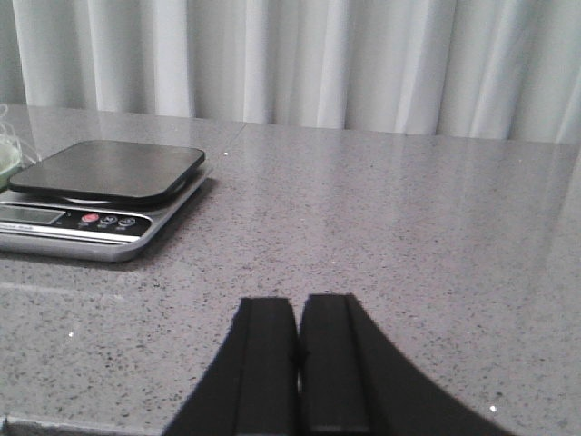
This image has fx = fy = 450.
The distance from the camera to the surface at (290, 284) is 311 millimetres.
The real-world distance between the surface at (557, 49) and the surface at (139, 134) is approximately 660 millimetres.
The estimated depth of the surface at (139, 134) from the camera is 661 millimetres.
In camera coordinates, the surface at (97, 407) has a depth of 209 millimetres.
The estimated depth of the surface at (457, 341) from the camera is 266 millimetres.
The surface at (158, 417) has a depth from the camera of 206 millimetres.
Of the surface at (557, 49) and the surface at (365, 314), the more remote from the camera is the surface at (557, 49).
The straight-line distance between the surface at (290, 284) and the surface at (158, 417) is 129 millimetres.
